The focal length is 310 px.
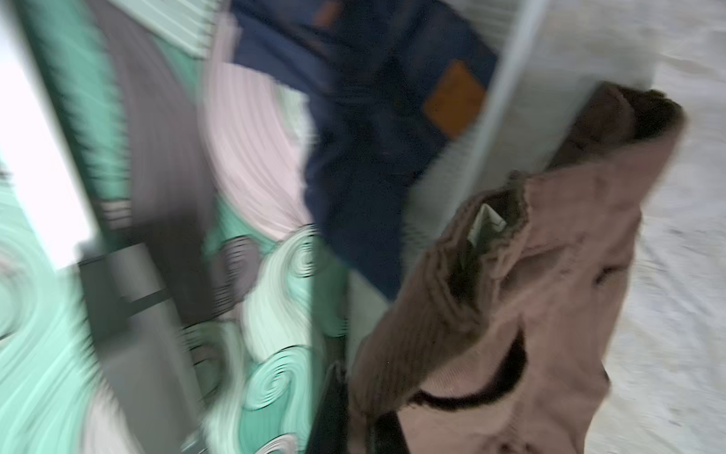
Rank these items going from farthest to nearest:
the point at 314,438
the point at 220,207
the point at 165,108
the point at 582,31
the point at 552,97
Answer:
the point at 220,207 → the point at 165,108 → the point at 552,97 → the point at 582,31 → the point at 314,438

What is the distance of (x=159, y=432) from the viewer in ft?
1.010

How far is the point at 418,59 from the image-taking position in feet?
1.090

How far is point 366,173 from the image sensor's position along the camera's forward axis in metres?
0.424

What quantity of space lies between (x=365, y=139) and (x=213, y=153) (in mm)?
197

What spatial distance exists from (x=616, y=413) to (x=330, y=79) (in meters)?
0.466

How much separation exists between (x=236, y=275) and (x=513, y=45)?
1.517ft

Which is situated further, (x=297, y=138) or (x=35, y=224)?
(x=297, y=138)

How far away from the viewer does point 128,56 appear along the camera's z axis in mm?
279

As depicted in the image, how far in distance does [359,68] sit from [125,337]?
33.7cm

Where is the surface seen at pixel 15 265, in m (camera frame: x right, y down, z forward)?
(-0.333, 0.034, 0.285)

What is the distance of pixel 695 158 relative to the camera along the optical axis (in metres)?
0.241

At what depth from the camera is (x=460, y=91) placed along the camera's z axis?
1.077ft

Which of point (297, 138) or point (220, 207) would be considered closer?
point (220, 207)

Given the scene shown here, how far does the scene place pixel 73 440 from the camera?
1.335 ft

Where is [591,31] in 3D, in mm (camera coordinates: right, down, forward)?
(193, -157, 257)

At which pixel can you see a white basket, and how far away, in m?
[512, 60], 0.213 m

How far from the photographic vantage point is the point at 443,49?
31.8 cm
